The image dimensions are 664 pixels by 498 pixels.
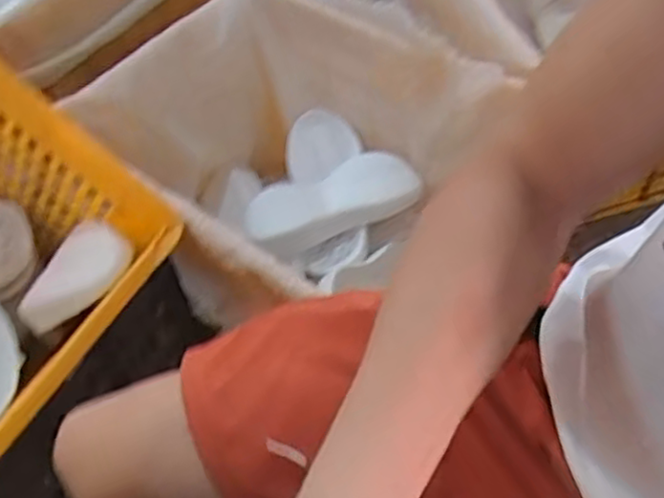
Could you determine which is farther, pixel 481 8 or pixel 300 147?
pixel 481 8

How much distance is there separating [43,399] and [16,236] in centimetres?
36.2

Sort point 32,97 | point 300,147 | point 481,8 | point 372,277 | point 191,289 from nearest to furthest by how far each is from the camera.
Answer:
point 32,97, point 191,289, point 372,277, point 300,147, point 481,8

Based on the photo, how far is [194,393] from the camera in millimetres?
508

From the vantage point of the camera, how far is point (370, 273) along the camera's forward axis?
1.079m

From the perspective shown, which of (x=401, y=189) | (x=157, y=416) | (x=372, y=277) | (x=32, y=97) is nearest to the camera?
(x=157, y=416)

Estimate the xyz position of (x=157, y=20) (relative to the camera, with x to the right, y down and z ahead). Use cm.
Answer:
(-37.8, -49.3, 151.3)

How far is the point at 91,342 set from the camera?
2.179 ft

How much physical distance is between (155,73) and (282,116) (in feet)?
0.970

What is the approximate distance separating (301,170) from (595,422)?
0.985m

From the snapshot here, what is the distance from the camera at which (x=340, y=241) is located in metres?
1.189

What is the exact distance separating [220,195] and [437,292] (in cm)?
103.1

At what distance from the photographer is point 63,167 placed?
770 mm

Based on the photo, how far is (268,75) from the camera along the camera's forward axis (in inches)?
50.46

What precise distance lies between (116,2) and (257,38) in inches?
16.14

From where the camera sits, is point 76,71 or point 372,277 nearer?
point 372,277

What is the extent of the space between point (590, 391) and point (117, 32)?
1.282 meters

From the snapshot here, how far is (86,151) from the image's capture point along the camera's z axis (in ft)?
2.501

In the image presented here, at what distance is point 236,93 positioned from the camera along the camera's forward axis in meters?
1.249

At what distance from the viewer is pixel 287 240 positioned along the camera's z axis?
1.160 meters

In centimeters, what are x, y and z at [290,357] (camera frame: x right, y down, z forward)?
(-3.1, 8.2, 52.6)

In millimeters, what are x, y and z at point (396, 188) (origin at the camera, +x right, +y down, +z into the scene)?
(111, -103, 1199)

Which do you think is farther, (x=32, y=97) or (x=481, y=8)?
(x=481, y=8)
